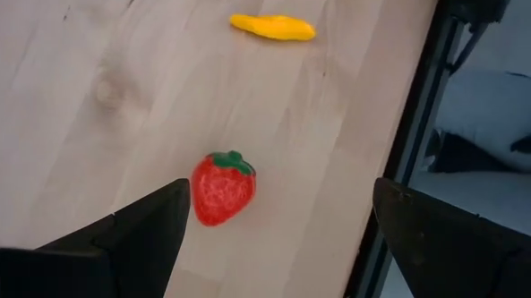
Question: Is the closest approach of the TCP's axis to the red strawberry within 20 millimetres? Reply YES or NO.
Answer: NO

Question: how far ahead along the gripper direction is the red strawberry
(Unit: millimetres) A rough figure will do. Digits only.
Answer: 57

